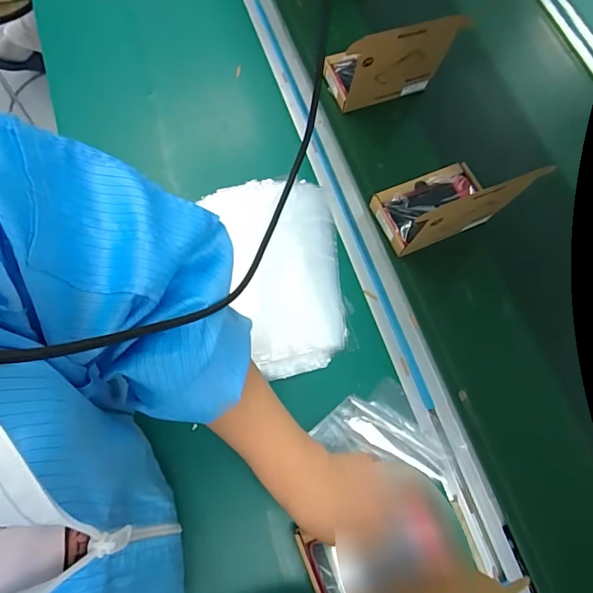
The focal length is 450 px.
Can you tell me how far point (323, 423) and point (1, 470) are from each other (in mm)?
359

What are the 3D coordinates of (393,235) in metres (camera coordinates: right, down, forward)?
(0.116, -0.073, 0.538)

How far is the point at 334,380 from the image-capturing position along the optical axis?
1.595ft

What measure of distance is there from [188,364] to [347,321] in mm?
262

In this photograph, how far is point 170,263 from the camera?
10.36 inches

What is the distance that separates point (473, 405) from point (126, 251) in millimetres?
401

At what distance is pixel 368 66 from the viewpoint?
1.780ft

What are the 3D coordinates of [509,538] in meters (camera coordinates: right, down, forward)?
(0.215, 0.244, 0.453)

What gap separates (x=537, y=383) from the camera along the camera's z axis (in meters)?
0.480

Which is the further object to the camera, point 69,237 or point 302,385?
point 302,385

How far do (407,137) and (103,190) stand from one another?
18.53 inches

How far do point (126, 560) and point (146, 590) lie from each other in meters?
0.037

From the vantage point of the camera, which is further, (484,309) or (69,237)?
(484,309)

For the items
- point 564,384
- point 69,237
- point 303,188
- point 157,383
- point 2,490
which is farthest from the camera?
point 303,188

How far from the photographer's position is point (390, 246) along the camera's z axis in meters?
0.548

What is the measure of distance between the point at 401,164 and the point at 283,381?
335mm

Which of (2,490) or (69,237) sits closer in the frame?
(2,490)

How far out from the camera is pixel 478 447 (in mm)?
477

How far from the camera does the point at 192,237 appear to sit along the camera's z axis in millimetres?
287

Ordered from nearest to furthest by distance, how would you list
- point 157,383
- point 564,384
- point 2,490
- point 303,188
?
point 2,490 < point 157,383 < point 564,384 < point 303,188

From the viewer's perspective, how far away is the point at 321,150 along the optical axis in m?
0.589

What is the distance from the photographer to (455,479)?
0.461 meters

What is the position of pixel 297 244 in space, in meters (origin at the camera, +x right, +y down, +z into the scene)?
(0.002, -0.061, 0.532)
